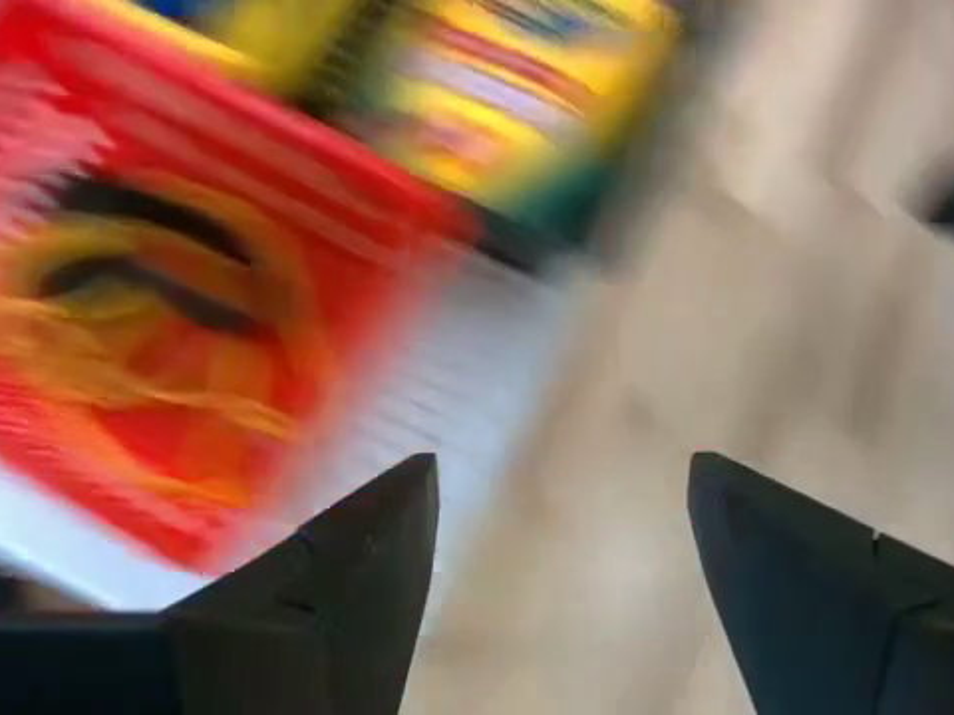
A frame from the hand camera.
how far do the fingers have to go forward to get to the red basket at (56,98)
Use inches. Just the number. 4.5
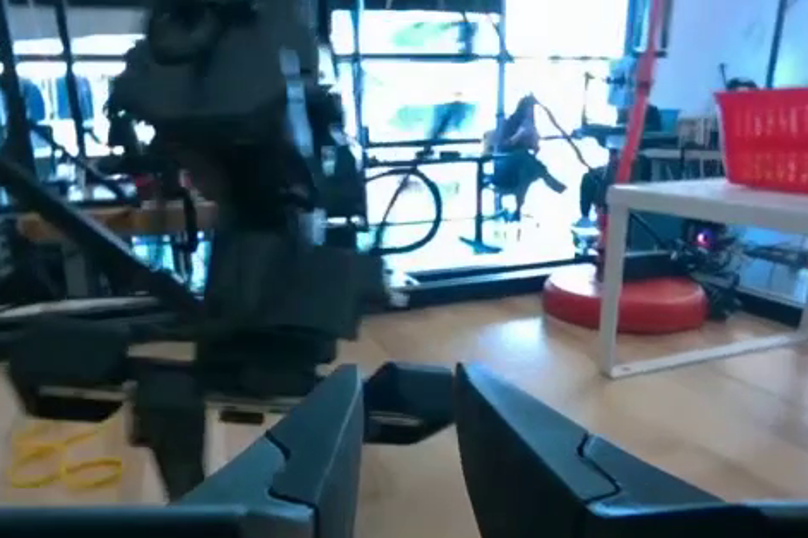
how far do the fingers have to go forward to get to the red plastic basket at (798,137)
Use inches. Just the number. 8.6
